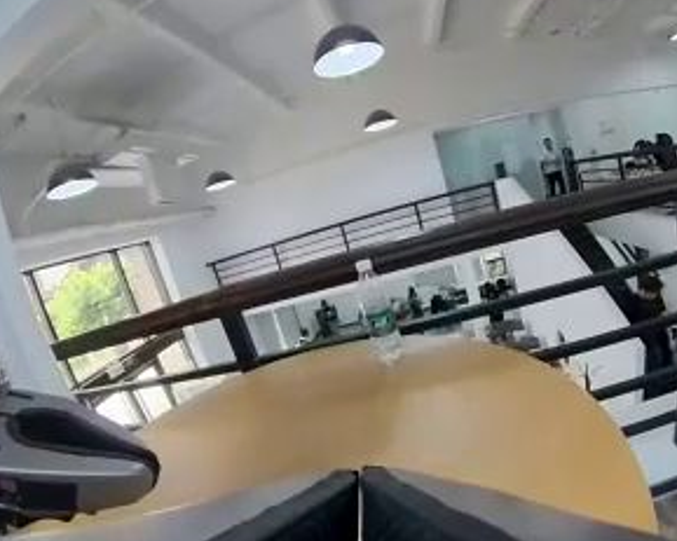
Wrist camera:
<question>The spot at (631,291) is further than the spot at (497,401) by how much?
(A) 760 centimeters (B) 99 centimeters (C) 385 centimeters (D) 195 centimeters</question>
<answer>C</answer>
<question>Let me know whether the spot at (472,90) is farther from the camera than 200 centimeters.
(A) Yes (B) No</question>
<answer>A</answer>
<question>What is the distance between the spot at (497,401) and the spot at (472,90), measured point to point?
(A) 283 centimeters (B) 448 centimeters (C) 709 centimeters</question>
<answer>C</answer>
<question>Please estimate how far the spot at (343,314) lies from the spot at (261,422).
(A) 349 centimeters (B) 1134 centimeters (C) 194 centimeters (D) 629 centimeters</question>
<answer>D</answer>
<question>please estimate depth for the spot at (261,422)
(A) 68 centimeters (B) 107 centimeters</question>
<answer>A</answer>
<question>How much farther off is the spot at (343,314) than the spot at (289,469)?
(A) 644 centimeters (B) 376 centimeters</question>
<answer>A</answer>
<question>What's the depth of the spot at (361,174) in this frame?
(A) 672 centimeters (B) 429 centimeters</question>
<answer>A</answer>
